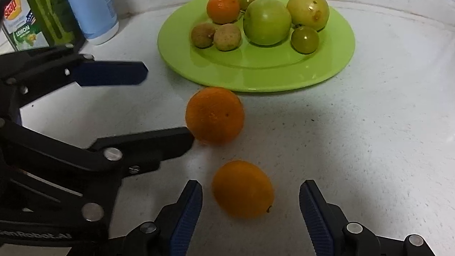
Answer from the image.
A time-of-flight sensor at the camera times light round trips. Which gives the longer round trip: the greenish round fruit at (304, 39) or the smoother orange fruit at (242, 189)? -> the greenish round fruit
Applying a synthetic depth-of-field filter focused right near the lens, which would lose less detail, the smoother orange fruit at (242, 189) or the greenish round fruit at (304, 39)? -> the smoother orange fruit
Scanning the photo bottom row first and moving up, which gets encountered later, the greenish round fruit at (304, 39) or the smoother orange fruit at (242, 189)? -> the greenish round fruit
